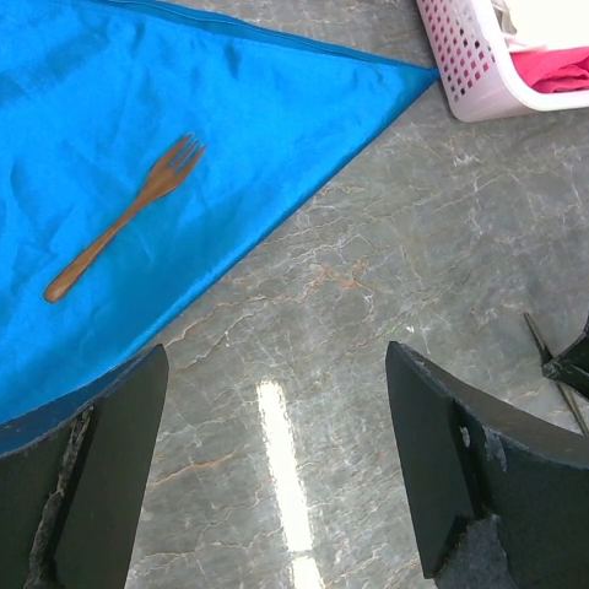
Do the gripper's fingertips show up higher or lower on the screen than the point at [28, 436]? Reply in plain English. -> The gripper's fingertips are higher in the photo.
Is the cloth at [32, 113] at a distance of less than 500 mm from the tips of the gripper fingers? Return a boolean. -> True
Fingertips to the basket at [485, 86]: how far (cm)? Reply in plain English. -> From the end effector fingertips to the basket at [485, 86] it is 36 cm.
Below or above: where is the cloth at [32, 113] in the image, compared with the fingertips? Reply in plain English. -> The cloth at [32, 113] appears above the fingertips in the image.
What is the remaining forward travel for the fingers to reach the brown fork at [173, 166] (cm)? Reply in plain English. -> The approach-axis offset between the TCP and the brown fork at [173, 166] is 23 cm.
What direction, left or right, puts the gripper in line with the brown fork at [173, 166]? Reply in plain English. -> Horizontally, the brown fork at [173, 166] is offset from the gripper to the left.
